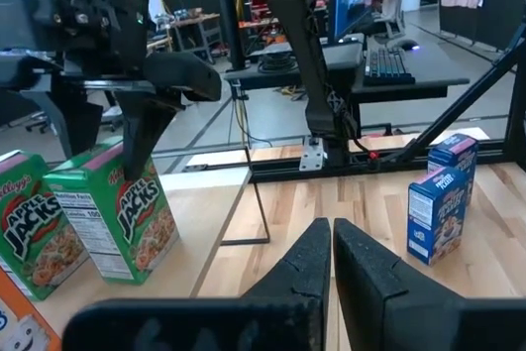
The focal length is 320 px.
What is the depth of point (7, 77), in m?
0.255
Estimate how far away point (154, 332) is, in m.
0.036
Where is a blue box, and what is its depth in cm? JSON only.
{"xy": [436, 208], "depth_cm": 40.5}
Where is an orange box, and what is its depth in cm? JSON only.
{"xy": [16, 329], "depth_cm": 20.7}
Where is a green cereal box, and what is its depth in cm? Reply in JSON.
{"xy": [117, 211], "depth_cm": 27.3}
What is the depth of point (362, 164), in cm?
69.2
